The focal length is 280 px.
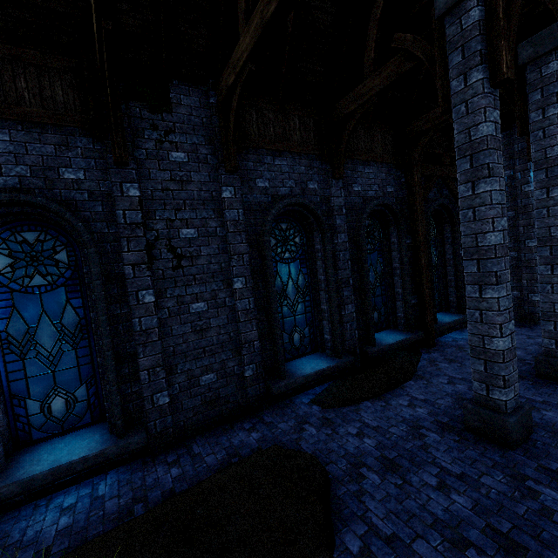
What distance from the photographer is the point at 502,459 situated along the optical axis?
415 centimetres

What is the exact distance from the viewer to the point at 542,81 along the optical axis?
5719 millimetres

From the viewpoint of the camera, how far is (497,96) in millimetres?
4254

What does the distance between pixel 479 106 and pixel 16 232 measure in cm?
756

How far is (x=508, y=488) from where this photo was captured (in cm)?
365

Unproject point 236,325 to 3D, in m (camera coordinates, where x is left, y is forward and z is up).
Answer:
(0.92, 6.08, -1.02)

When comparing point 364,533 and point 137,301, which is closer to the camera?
point 364,533

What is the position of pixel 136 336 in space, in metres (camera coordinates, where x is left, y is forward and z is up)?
(2.58, 5.05, -1.03)

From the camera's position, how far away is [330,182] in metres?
7.34

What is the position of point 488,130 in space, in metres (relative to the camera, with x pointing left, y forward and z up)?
(-3.12, 4.15, 2.21)

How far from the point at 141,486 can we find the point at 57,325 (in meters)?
3.03

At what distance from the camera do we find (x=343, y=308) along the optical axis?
7.55m

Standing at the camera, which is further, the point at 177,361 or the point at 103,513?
the point at 177,361

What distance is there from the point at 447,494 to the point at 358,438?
153 cm

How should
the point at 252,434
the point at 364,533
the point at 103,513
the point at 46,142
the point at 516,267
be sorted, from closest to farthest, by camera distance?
the point at 364,533 → the point at 103,513 → the point at 46,142 → the point at 252,434 → the point at 516,267

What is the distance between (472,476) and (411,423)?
135 centimetres

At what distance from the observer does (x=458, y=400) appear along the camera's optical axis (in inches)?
229

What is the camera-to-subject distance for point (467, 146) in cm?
436

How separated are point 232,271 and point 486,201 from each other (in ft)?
15.2

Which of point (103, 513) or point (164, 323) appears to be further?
point (164, 323)

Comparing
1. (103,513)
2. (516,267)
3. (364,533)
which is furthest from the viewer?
(516,267)

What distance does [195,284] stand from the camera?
5.64 m

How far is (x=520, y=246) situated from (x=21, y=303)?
14.3 metres
